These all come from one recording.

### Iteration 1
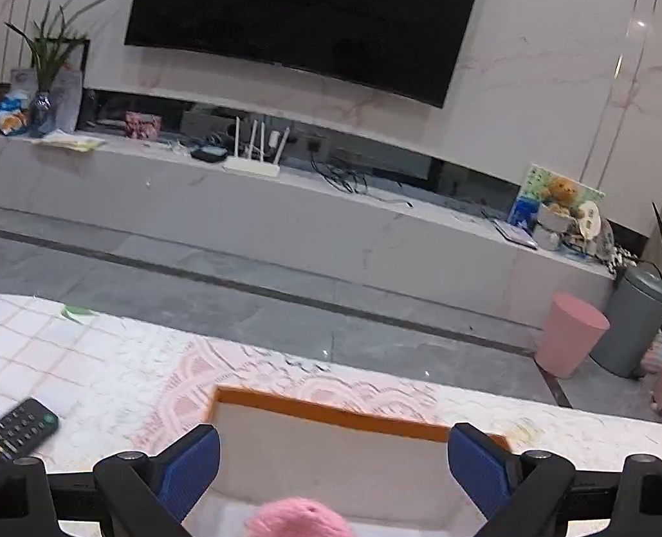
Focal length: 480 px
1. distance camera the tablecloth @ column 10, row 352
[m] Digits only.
0.42
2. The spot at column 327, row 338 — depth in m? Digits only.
1.37

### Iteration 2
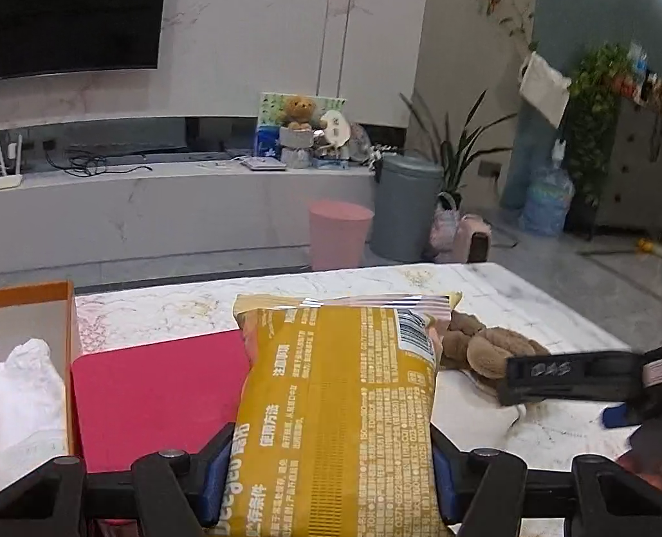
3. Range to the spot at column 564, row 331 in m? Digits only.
0.59
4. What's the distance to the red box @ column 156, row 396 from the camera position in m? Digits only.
0.21
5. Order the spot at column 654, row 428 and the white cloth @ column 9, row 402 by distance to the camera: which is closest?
spot at column 654, row 428

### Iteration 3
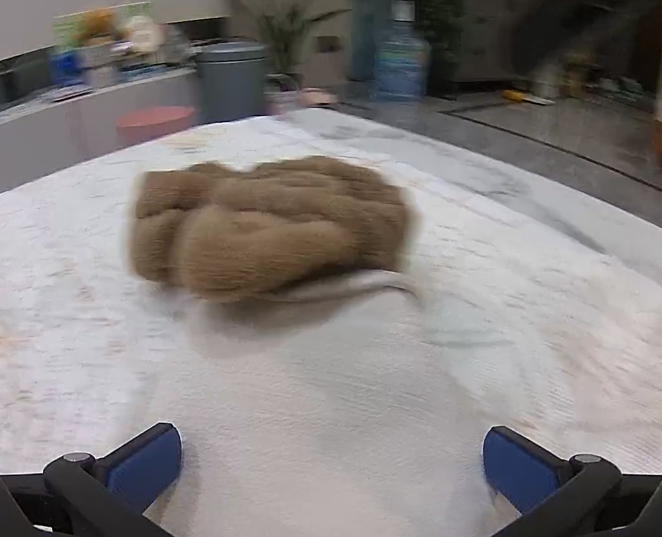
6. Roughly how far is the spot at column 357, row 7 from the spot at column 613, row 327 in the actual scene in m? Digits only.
2.44
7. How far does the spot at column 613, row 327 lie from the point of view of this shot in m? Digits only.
0.20
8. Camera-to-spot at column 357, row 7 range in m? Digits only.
2.22

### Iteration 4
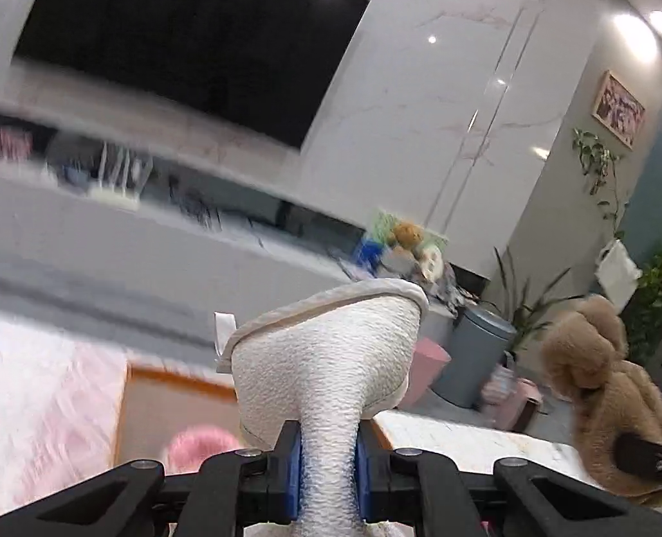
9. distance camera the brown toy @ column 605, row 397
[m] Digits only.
0.23
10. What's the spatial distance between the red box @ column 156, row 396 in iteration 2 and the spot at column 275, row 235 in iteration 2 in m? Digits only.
1.65
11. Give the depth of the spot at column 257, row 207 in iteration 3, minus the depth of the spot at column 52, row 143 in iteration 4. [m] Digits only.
-1.40
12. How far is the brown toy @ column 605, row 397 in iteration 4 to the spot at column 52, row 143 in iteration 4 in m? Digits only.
1.91
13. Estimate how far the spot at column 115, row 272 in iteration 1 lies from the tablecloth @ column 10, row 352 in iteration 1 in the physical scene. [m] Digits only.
1.03
